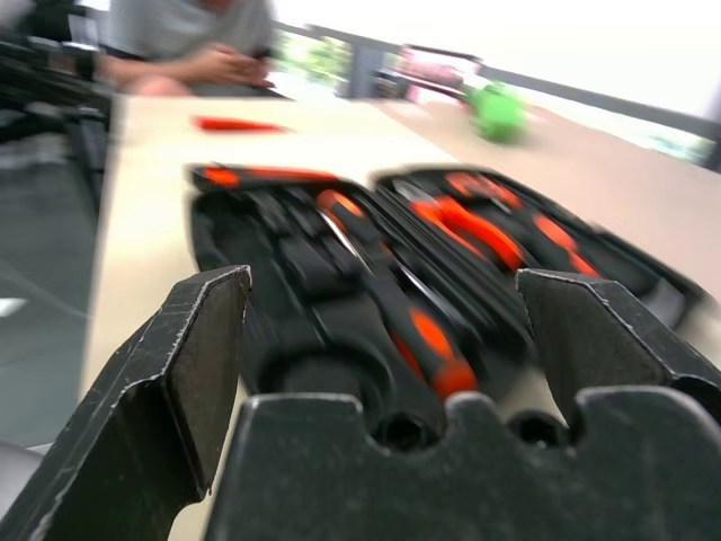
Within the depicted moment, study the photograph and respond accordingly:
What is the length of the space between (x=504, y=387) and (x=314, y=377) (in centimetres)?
9.2

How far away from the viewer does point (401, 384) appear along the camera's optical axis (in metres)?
0.20

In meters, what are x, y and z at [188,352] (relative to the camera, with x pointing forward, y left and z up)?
(0.065, 0.025, -0.012)

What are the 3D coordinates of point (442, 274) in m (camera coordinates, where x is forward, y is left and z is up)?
(0.277, -0.055, -0.003)

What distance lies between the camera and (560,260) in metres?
0.31

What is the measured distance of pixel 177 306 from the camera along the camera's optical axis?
7.2cm

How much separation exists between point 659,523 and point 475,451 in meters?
0.02

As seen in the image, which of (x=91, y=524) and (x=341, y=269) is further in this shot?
(x=341, y=269)

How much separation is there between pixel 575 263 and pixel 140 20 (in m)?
1.04

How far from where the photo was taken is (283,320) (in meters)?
0.24

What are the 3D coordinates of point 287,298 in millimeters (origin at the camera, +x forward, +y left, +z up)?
(257, 39, -17)

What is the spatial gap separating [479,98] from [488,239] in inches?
16.21

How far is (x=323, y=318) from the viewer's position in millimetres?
240

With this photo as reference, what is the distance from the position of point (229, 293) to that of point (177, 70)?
3.255 ft

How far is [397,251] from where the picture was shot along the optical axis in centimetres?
29.8

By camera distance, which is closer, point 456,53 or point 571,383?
point 571,383

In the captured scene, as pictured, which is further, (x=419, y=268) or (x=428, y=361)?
(x=419, y=268)

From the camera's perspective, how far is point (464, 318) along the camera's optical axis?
0.806 ft

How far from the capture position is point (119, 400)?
0.187ft

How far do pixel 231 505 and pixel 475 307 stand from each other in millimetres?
225

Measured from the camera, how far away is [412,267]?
11.18 inches

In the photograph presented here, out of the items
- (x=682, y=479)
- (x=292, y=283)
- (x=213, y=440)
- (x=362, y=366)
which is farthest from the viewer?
(x=292, y=283)

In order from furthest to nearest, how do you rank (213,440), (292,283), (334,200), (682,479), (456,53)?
(456,53), (334,200), (292,283), (213,440), (682,479)
